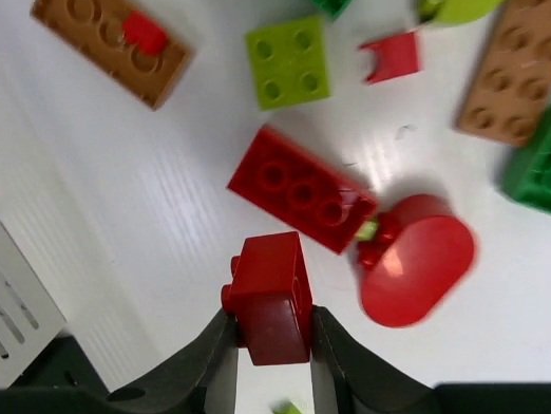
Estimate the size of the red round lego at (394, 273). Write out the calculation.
True size ≈ 6.0 cm
Edges: (364, 307), (452, 212)
Size in pixels = √((452 - 364)² + (307 - 212)²) = 129 px
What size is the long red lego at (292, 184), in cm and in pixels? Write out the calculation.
True size ≈ 6.3 cm
Edges: (245, 155), (359, 226)
Size in pixels = √((359 - 245)² + (226 - 155)²) = 134 px
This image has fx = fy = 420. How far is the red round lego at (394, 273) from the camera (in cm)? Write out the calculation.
Distance = focal length · true size / size in pixels = 420 · 6.0 / 129 = 19.5 cm
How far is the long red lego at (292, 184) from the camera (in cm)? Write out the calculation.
Distance = focal length · true size / size in pixels = 420 · 6.3 / 134 = 19.7 cm
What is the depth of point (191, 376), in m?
0.084
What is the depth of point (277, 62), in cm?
16.9
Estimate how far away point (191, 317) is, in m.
0.250
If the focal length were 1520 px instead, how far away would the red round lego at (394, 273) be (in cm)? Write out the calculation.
Distance = focal length · true size / size in pixels = 1520 · 6.0 / 129 = 70.7 cm
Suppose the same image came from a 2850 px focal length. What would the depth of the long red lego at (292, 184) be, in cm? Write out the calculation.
Distance = focal length · true size / size in pixels = 2850 · 6.3 / 134 = 134.0 cm
